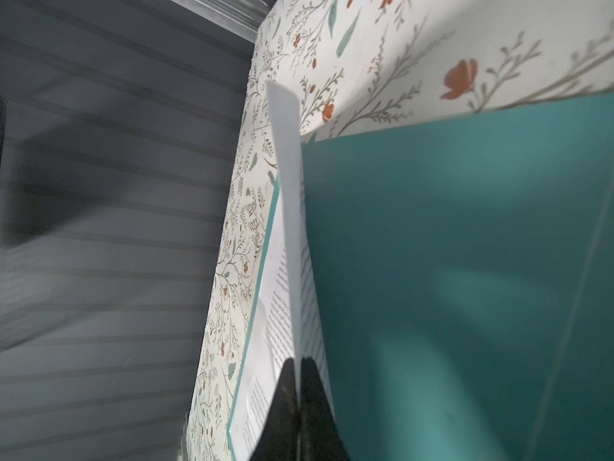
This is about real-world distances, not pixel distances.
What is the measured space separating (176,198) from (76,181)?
0.140m

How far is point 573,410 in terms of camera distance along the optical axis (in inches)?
2.86

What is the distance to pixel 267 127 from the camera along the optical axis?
1.059ft

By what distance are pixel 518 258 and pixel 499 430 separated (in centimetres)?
5.2

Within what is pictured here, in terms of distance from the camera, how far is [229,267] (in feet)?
1.270

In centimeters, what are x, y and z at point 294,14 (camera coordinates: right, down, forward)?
(-1.4, -23.0, 28.9)

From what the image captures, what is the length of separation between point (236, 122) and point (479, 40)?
44.2 cm

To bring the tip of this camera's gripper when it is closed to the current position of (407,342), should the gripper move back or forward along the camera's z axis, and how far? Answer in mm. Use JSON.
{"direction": "forward", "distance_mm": 22}

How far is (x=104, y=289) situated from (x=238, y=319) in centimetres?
27.8

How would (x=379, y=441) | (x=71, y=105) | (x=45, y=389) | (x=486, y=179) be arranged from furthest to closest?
1. (x=45, y=389)
2. (x=71, y=105)
3. (x=379, y=441)
4. (x=486, y=179)

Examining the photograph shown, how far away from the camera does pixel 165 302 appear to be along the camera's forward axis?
1.580 ft

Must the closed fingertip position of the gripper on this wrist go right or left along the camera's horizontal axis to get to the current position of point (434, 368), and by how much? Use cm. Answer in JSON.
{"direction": "right", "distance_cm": 5.4}

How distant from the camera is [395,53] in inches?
5.80

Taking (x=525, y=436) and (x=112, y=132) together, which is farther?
(x=112, y=132)

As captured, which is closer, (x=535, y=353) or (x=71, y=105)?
(x=535, y=353)

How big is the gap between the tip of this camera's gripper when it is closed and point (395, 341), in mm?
52

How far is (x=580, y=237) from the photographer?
0.075m

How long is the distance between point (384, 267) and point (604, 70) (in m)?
0.096

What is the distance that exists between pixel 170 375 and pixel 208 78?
1.744ft

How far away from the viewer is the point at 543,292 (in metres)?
0.080

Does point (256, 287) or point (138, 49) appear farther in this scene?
point (138, 49)

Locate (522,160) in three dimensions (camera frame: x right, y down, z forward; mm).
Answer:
(73, -22, 89)

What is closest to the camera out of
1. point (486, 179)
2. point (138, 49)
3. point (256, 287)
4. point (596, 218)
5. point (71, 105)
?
point (596, 218)

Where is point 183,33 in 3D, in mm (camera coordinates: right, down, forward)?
(-205, -305, 416)

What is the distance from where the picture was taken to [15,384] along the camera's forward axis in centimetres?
39.9

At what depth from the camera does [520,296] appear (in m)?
0.085

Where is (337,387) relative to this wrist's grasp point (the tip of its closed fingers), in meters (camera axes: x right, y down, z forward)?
(0.021, 0.037, 0.057)
